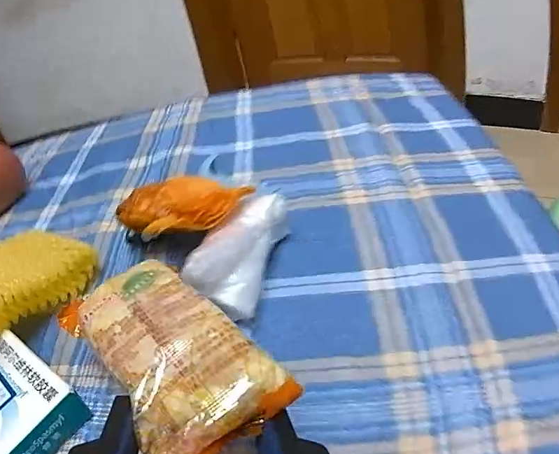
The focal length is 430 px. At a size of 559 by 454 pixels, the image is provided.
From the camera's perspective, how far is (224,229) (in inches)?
7.90

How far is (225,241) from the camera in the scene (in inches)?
7.62

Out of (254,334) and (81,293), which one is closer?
(254,334)

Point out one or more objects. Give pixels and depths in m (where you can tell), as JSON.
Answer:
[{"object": "small medicine box", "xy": [12, 408], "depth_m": 0.135}, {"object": "orange wrapper", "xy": [187, 209], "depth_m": 0.204}, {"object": "snack packet", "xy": [180, 359], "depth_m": 0.107}, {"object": "clear plastic bag", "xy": [240, 254]}]

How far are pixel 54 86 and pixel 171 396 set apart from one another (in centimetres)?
187.3

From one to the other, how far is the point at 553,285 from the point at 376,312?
0.311ft

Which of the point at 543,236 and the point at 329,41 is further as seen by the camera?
the point at 329,41

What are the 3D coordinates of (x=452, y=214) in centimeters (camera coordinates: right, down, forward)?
(9.8, -1.0, 22.9)

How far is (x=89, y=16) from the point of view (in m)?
1.42

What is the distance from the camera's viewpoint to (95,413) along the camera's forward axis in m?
0.15

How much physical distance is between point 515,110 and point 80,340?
5.729 feet

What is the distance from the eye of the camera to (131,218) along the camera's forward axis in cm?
21.3

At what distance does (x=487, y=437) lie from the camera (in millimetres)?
130

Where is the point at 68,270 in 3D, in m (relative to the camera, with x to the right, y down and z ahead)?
(-0.109, 0.020, 0.203)

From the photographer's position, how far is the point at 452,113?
326 millimetres

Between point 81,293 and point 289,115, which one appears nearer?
point 81,293

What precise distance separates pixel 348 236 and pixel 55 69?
1763mm

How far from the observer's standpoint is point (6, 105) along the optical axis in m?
1.64
